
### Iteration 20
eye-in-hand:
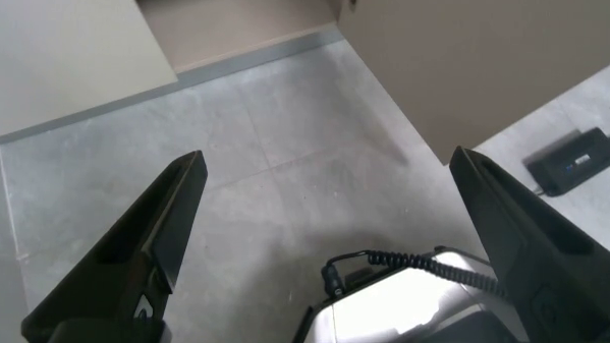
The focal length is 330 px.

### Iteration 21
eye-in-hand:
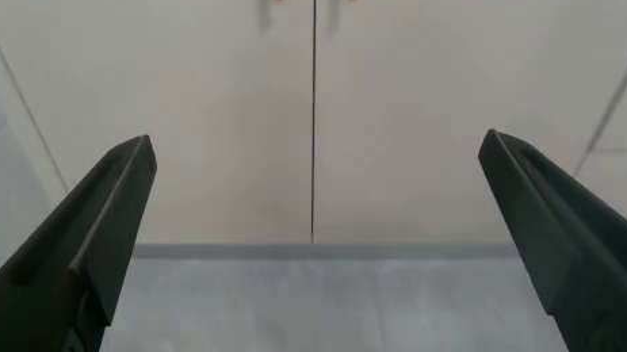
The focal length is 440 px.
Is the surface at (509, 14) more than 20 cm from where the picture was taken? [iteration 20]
Yes.

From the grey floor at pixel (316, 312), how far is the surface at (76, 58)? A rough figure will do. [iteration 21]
60 cm.

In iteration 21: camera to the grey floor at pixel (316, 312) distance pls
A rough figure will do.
85 cm.

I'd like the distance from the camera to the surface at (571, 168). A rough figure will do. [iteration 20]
75 cm.

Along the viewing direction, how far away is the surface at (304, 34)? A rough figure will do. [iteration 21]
53 cm.

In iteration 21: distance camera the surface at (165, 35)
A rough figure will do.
53 cm.

